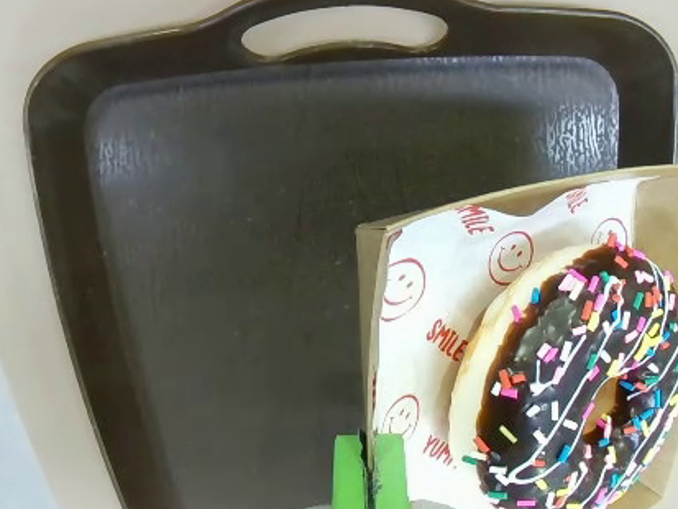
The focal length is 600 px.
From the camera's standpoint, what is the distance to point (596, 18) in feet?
0.726

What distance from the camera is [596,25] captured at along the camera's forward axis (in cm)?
22.5

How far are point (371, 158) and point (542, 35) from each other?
0.094m

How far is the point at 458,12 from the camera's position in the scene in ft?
0.730

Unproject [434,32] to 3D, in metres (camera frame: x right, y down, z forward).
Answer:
(0.040, -0.097, 0.244)

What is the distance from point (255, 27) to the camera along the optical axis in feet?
0.798

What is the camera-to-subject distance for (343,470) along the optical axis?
125 mm

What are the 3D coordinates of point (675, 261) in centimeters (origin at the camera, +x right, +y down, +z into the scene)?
(11.7, 0.2, 18.4)

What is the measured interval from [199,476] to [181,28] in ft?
0.792

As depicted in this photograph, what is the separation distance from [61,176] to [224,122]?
8.1cm

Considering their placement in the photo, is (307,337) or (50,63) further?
(307,337)

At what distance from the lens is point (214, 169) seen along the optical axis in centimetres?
26.8

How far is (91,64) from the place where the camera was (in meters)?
0.239

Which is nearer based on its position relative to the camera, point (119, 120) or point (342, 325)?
point (119, 120)

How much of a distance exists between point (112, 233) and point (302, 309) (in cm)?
10.1

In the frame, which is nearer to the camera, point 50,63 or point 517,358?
point 517,358

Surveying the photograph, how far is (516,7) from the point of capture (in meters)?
0.222

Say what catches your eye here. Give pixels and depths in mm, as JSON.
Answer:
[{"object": "dark sprinkled donut", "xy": [578, 388], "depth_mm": 155}]
